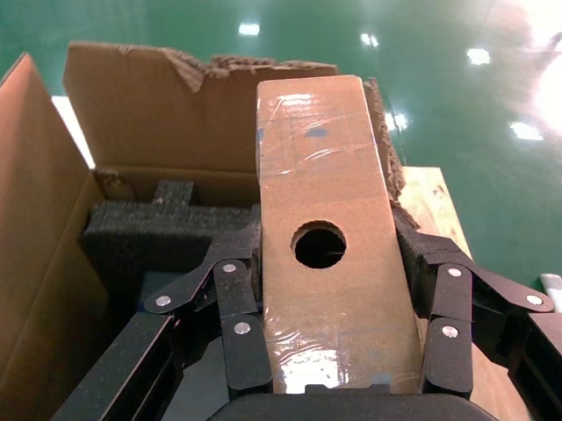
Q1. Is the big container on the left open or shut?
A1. It is open at the top.

Q2. please estimate depth for the box @ (329, 290)
A2. 12.8 centimeters

Q3. Is point (308, 148) located more distant from the camera compared to point (211, 298)? (Y/N)
A3. Y

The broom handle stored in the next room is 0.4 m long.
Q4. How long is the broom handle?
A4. The broom handle is 0.4 m long.

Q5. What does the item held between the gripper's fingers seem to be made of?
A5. Brown cardboard with clear tape

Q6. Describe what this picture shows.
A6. A black gripper holds a taped brown cardboard piece with a round hole in it, next to an open cardboard box with dark foam inside, above a shiny green floor.

